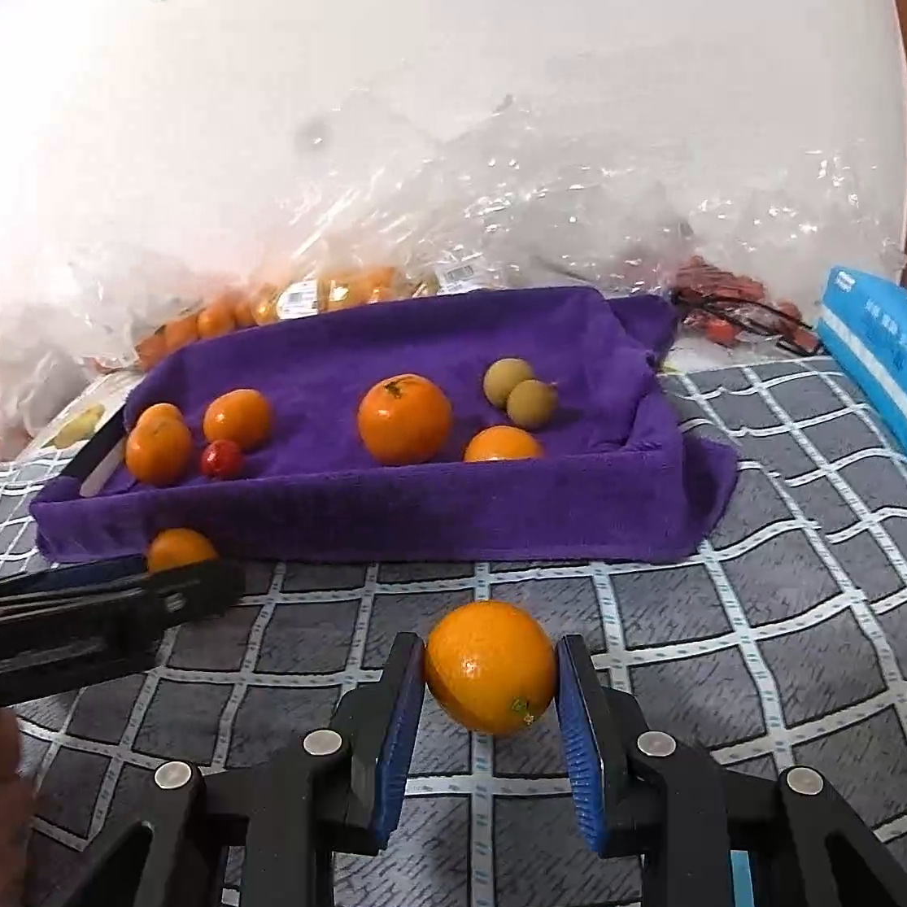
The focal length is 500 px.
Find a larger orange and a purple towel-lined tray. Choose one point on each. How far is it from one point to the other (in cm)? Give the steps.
Larger orange: at (490, 663), depth ≈ 10.5 cm
Purple towel-lined tray: at (622, 486), depth ≈ 16.5 cm
Offset in the image plane ≈ 6.2 cm
Depth offset = 16.5 − 10.5 = 6.0 cm
Total distance = √(offset in the image plane² + depth offset²) = √(6.2² + 6.0²) = 8.6 cm
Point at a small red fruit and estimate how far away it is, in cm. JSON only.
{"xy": [220, 461], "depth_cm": 22.7}
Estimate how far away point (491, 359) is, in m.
0.304
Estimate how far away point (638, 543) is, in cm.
17.2
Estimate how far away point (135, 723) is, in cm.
13.8
